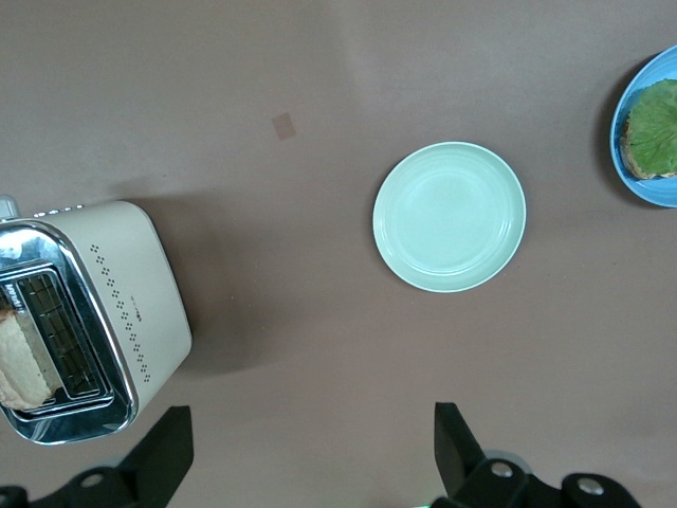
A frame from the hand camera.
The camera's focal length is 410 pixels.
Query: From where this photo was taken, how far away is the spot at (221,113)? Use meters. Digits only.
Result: 0.532
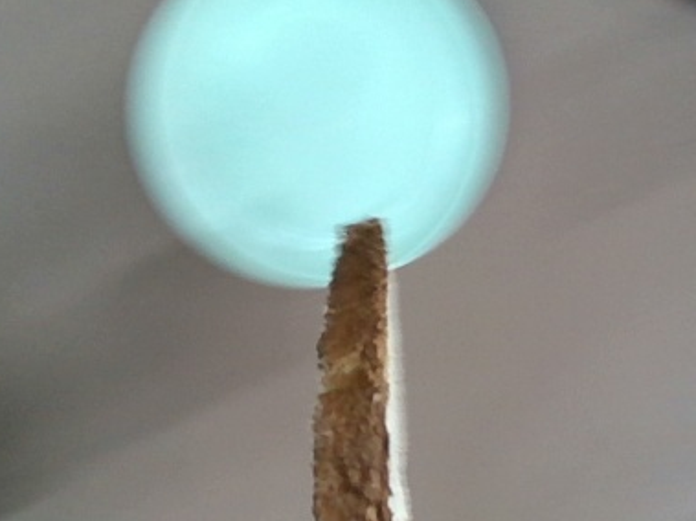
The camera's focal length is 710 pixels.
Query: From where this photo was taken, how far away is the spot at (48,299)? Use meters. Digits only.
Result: 0.465
